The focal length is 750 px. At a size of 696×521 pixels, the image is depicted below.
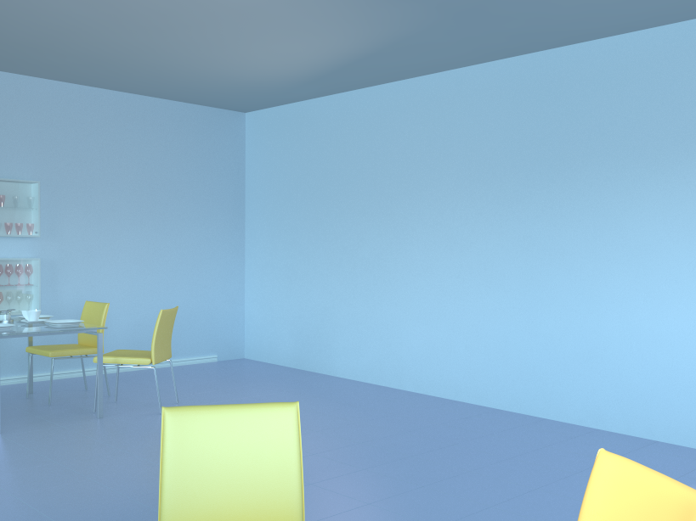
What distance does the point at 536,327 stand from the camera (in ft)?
16.4

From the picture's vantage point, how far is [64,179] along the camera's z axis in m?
6.47

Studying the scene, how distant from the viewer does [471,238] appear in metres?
5.44

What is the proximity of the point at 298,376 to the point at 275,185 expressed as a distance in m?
1.90

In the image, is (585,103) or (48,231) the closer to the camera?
(585,103)

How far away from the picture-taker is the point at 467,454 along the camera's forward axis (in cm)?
404

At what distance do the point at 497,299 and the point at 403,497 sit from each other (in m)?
2.23

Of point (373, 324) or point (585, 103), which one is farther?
point (373, 324)

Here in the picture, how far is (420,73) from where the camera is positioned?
19.4 feet

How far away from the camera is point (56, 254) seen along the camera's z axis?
6423 millimetres

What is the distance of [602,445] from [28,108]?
5.08 metres

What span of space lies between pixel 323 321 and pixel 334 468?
9.93 feet

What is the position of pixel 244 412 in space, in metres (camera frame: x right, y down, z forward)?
(-0.26, 0.39, 1.92)

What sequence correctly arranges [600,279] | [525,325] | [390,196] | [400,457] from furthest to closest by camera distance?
[390,196] → [525,325] → [600,279] → [400,457]

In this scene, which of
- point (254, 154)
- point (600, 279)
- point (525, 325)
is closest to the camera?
point (600, 279)

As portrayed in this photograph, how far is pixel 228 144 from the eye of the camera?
24.9 ft

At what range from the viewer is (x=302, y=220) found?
7.00m

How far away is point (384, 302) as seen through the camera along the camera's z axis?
614cm

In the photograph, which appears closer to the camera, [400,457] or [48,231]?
[400,457]

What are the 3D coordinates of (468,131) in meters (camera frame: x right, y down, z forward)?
(0.89, -0.96, 5.57)

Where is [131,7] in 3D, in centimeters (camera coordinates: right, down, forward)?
(-125, -147, 446)

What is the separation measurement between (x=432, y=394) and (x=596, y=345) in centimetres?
149

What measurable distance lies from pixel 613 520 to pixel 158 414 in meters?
4.11
